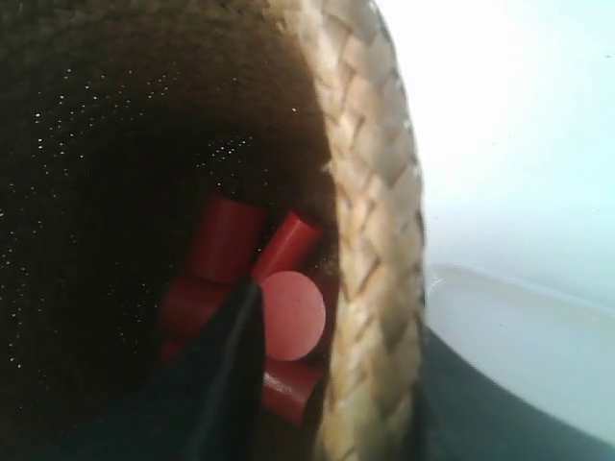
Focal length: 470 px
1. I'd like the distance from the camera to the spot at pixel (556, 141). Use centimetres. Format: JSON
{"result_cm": 37.8}
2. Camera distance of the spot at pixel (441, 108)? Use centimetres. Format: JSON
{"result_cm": 40.6}
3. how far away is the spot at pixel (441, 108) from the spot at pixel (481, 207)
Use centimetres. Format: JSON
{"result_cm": 9.4}
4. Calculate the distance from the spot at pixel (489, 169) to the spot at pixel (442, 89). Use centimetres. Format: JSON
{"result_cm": 8.3}
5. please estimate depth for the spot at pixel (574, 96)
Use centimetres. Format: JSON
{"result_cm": 38.6}
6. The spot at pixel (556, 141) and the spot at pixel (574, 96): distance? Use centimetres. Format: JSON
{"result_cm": 4.3}
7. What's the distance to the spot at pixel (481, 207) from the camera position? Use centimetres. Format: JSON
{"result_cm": 37.3}
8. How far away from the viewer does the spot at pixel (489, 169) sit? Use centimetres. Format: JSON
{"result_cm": 38.1}
